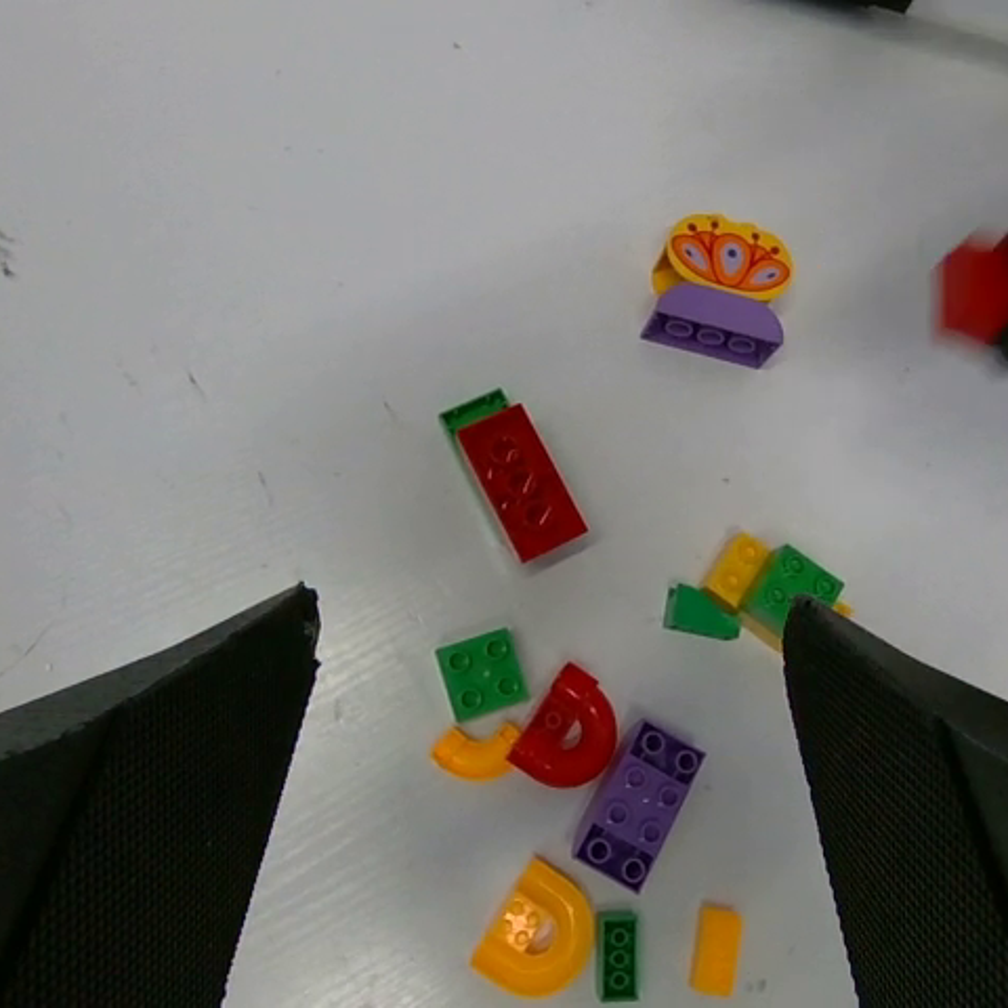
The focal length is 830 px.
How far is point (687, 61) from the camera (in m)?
0.456
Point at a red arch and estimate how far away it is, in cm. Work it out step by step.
Pixel: (568, 729)
Opposite edges: (543, 783), (602, 688)
Span in pixels = √((602 − 543)² + (783 − 688)²) = 112 px
Actual span ≈ 4.7 cm
Depth = focal length × actual span ÷ span in pixels = 830 × 4.7 ÷ 112 = 34.8 cm
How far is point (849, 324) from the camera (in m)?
0.433
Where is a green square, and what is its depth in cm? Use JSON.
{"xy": [481, 675], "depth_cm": 34.2}
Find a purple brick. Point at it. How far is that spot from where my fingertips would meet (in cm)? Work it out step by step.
Where the fingertips would meet: at (546, 607), depth ≈ 14.9 cm
Purple brick: at (639, 803), depth ≈ 34.0 cm
Ahead = object depth − fingertip depth = 34.0 − 14.9 = 19.1 cm
Right of the fingertips ≈ 3.1 cm
Down from the fingertips ≈ 10.4 cm
Total distance = √(ahead² + right² + down²) = √(19.1² + 3.1² + 10.4²) = 22.0 cm
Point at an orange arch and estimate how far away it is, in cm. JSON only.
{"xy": [534, 925], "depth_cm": 33.4}
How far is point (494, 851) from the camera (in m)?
0.343
